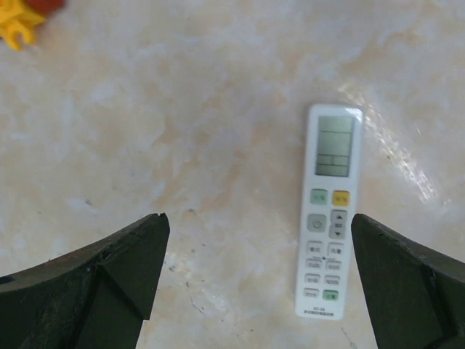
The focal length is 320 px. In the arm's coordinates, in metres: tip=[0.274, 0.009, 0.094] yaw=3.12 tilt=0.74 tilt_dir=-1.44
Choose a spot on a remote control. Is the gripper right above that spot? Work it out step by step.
Remote control: pixel (334, 120)
Going straight down, the gripper lands at: (274, 189)
Error right in the image ≈ 0.040 m
Error up in the image ≈ 0.049 m
Image right, in the arm's axes = (cos(yaw), sin(yaw)) = (cos(3.12), sin(3.12)) = (-1.000, 0.022)
Image up, in the arm's axes = (-sin(yaw), cos(yaw)) = (-0.022, -1.000)
Move = error right · image right + error up · image up = 0.040 · (-1.000, 0.022) + 0.049 · (-0.022, -1.000) = (-0.041, -0.048) m
Goal = tip + move = (0.274, 0.009) + (-0.041, -0.048) = (0.233, -0.039) m
Distance to move = √((-0.041)² + (-0.048)²) = 0.063 m
Lined up (within 0.02 m)? 0.063 ≥ 0.02, so no
